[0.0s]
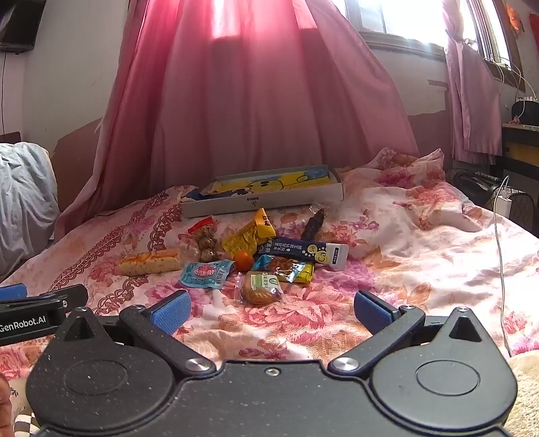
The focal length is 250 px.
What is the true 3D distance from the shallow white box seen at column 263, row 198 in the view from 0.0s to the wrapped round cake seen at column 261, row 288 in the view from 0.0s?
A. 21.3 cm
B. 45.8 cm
A
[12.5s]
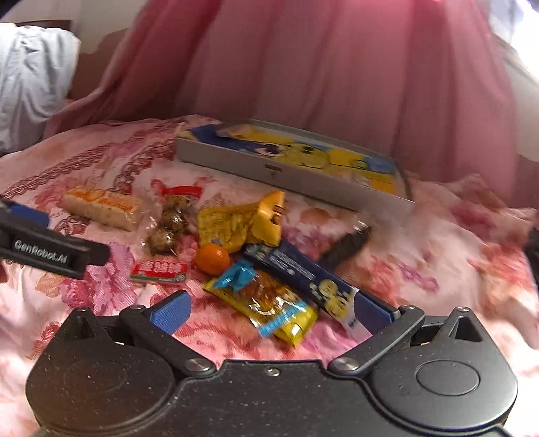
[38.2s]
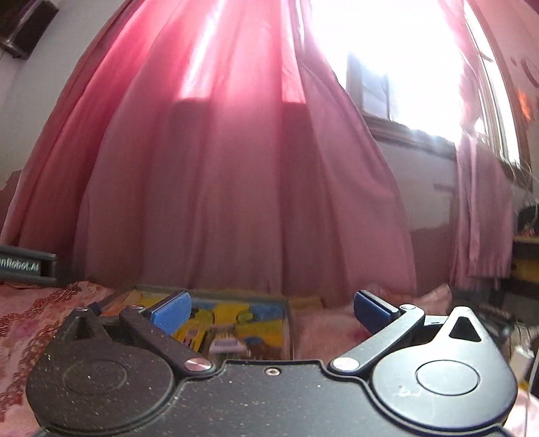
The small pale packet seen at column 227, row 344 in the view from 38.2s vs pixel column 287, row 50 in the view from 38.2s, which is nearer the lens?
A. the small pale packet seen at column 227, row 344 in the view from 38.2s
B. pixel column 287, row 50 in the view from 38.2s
A
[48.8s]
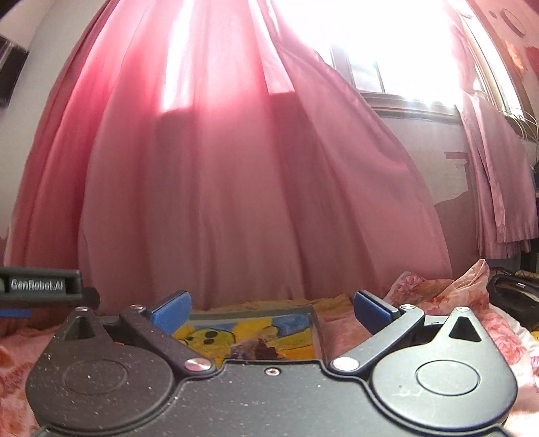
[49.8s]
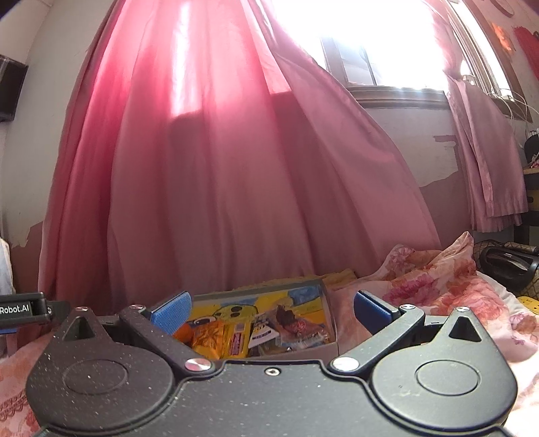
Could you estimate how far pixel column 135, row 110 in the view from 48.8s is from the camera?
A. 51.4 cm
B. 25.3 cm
A
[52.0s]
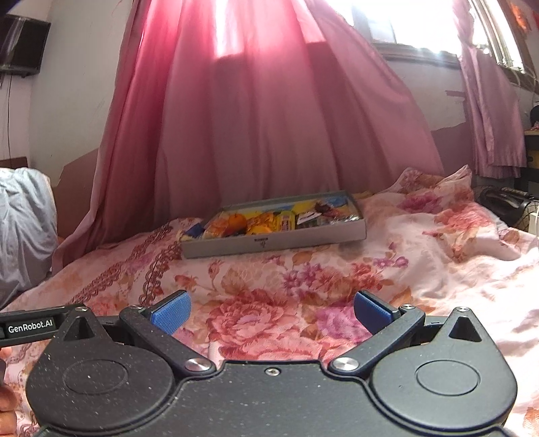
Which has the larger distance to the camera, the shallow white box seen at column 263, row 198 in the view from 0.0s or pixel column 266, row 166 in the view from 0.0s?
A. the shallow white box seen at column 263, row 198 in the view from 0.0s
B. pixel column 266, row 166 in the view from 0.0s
B
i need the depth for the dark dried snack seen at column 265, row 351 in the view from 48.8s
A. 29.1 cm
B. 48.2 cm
A
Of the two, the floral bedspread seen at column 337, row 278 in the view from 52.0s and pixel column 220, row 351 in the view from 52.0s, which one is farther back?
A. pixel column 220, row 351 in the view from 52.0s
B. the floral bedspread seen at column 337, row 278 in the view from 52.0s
B
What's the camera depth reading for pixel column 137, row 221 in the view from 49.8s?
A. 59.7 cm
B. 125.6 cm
A
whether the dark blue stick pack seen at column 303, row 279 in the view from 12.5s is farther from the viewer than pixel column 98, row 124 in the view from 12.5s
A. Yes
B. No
B
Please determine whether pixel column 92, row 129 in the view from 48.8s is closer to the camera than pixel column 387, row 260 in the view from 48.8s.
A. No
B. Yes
A
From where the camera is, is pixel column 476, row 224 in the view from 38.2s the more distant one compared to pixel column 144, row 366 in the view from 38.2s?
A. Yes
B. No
A
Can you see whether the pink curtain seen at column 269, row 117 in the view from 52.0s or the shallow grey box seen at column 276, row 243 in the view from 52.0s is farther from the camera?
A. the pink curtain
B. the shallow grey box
A
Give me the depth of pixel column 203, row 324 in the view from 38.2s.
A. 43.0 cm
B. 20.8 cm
A
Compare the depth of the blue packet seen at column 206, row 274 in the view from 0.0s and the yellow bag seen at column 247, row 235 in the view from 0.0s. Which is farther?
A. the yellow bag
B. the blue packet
A
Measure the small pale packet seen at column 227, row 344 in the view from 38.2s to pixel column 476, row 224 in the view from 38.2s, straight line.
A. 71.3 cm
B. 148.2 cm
A
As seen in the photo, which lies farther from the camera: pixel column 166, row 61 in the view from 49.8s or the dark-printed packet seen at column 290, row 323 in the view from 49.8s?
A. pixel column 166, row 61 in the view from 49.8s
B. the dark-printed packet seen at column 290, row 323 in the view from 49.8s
A
